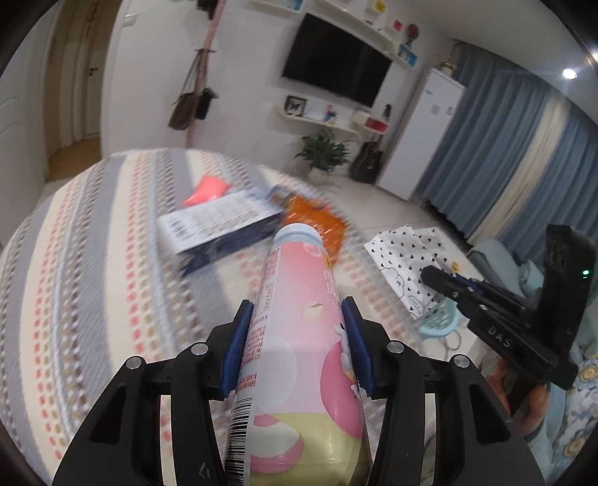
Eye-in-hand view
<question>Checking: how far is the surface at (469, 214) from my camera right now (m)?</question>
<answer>2.16 meters or so.</answer>
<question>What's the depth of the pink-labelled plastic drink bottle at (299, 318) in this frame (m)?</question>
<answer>It's roughly 0.09 meters from the lens.</answer>
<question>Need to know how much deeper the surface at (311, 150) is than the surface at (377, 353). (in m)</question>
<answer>The surface at (311, 150) sits 1.83 meters further back.</answer>
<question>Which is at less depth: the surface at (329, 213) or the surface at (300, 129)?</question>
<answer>Pretty sure it's the surface at (329, 213).</answer>
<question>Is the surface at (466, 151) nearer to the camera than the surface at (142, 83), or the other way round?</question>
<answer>It looks like the surface at (142, 83) is nearer.</answer>
